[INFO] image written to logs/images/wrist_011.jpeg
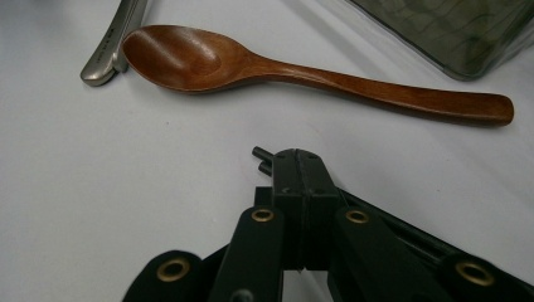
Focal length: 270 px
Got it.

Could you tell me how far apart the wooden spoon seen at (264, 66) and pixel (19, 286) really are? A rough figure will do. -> Roughly 13 cm.
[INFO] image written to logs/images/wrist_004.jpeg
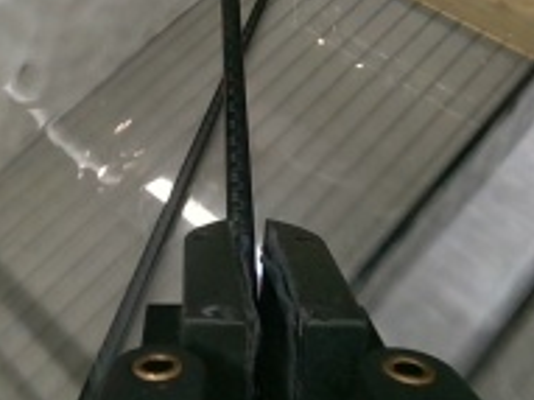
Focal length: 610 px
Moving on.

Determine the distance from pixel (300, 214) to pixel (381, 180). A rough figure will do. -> roughly 3 cm
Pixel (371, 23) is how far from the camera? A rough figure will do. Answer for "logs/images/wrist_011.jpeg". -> It's 15 cm away.
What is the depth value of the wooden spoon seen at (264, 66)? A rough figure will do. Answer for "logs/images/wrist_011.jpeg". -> Its depth is about 13 cm.
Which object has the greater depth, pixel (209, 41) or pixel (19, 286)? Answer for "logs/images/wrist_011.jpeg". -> Pixel (209, 41), by depth.
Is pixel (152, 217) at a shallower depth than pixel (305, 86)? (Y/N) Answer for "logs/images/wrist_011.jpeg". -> Y
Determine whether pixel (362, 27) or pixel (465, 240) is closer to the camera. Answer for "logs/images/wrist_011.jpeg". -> Pixel (465, 240) is nearer.
